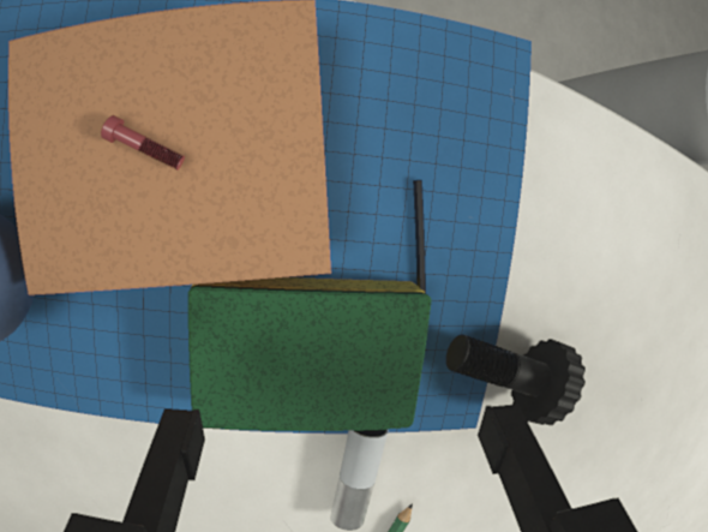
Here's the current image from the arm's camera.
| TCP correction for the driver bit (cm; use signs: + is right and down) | [4.3, -2.6] |
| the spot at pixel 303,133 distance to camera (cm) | 15.7 |
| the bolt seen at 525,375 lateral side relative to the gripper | right |
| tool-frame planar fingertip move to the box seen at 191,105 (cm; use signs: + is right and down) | [-5.3, -9.3] |
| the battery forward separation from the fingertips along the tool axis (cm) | 5.7 |
